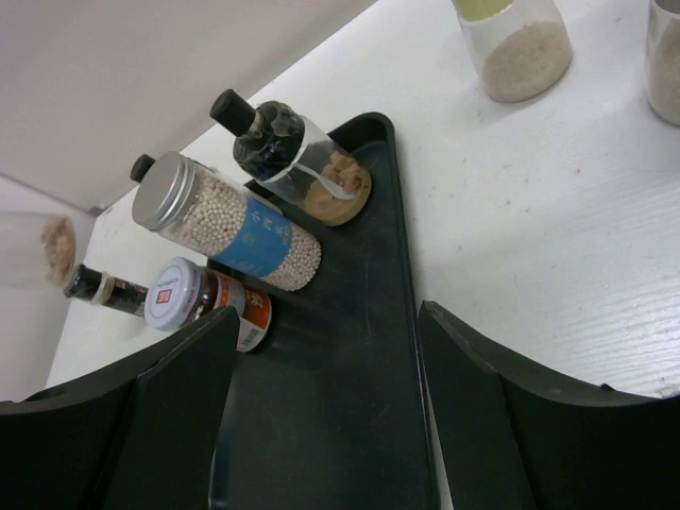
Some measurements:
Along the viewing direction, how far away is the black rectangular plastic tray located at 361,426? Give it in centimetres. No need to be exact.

29 centimetres or so.

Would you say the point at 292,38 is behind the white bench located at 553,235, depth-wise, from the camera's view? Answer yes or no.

yes

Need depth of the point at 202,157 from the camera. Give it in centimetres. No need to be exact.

Depth: 62 centimetres.

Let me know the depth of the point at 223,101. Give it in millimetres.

Its depth is about 284 millimetres.

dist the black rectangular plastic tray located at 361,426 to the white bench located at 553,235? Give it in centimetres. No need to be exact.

Around 18 centimetres.

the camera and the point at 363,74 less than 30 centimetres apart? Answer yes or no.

no

